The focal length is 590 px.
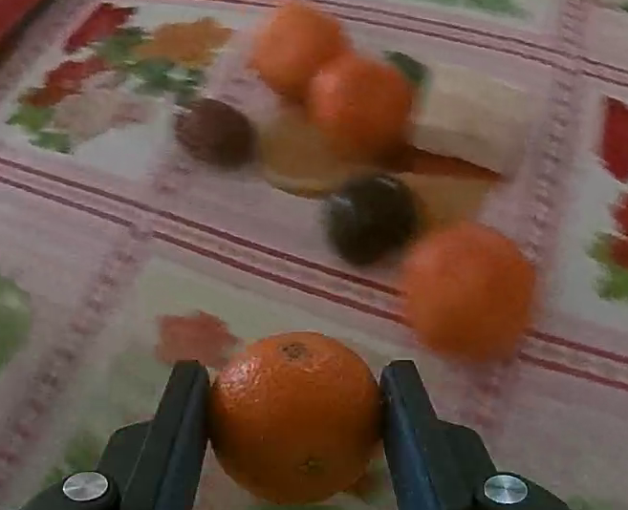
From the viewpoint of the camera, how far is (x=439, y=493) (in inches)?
3.17

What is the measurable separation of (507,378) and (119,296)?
0.120m

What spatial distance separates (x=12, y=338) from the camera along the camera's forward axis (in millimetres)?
176

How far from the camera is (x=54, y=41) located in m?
0.259

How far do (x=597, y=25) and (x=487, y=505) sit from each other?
0.732ft

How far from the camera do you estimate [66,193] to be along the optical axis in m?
0.205

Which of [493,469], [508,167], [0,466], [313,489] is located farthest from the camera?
[508,167]

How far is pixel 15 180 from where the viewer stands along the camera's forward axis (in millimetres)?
213

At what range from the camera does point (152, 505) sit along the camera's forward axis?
0.076 metres

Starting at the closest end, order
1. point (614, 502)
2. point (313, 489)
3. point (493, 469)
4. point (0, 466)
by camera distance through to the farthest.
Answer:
point (493, 469)
point (313, 489)
point (614, 502)
point (0, 466)

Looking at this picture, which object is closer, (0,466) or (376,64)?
(0,466)

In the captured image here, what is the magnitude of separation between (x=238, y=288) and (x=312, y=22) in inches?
3.73

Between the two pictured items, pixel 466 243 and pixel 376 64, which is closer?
pixel 466 243

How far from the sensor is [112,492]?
0.251 ft

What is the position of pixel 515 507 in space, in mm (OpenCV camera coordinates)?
(29, 36, 75)

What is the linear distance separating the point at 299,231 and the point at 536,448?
0.097m

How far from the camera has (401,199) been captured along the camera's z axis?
0.166 meters

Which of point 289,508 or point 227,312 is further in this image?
point 227,312

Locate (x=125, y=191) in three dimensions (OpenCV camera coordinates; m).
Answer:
(-0.067, -0.022, 0.202)

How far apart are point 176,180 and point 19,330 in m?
0.076

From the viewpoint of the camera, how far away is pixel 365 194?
0.167 metres

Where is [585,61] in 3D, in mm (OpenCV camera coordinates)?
(111, -77, 212)

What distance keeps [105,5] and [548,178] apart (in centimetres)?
22.7
